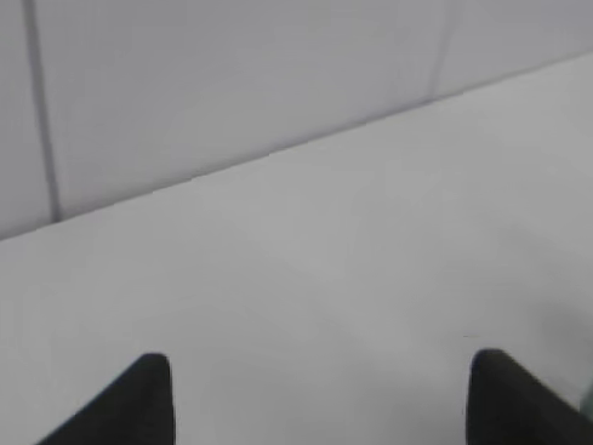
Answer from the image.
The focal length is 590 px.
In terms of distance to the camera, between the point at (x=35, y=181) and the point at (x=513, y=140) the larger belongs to the point at (x=513, y=140).
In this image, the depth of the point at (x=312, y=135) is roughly 566 mm.
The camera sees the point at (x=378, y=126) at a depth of 585 mm.
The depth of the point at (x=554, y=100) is 660 mm.
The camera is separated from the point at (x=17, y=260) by 402 mm.
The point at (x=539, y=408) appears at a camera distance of 93 mm.
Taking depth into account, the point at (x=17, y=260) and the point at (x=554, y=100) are 561 mm apart.
